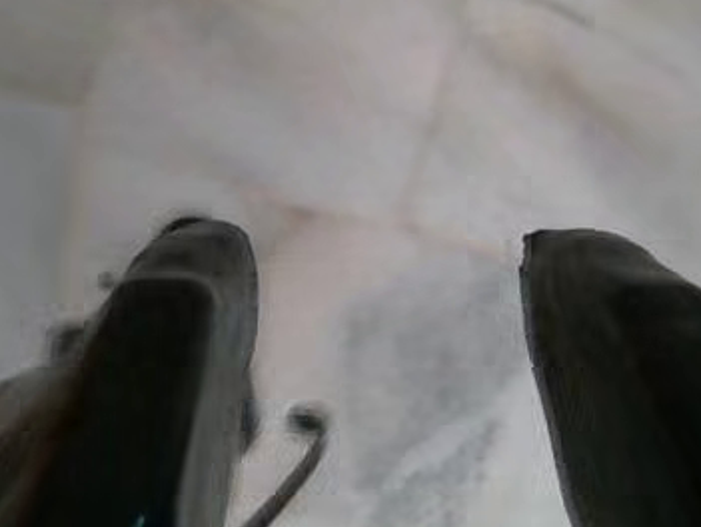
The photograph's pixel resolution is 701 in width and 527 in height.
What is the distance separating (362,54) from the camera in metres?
0.665

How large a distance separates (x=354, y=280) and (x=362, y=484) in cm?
17.5

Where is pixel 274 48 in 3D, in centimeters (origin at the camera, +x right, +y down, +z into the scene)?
(-6.3, -17.8, 66.0)

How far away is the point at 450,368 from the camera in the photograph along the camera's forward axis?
0.697 metres

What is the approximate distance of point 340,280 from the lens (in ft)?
2.243

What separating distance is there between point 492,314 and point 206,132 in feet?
0.933

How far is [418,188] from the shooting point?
2.229ft

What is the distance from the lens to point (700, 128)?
2.267ft

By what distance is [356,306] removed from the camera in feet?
2.254

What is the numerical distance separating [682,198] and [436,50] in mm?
247

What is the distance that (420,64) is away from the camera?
2.195 feet

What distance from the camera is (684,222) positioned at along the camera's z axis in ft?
2.296

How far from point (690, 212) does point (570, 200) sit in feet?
0.352

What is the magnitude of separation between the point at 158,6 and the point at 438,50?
0.771 ft

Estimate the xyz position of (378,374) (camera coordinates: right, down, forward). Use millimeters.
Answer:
(23, 93, 695)

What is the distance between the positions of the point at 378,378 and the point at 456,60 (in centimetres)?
27.5

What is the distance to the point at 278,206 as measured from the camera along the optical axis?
674 millimetres

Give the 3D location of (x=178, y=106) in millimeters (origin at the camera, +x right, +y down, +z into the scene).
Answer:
(-142, -130, 660)
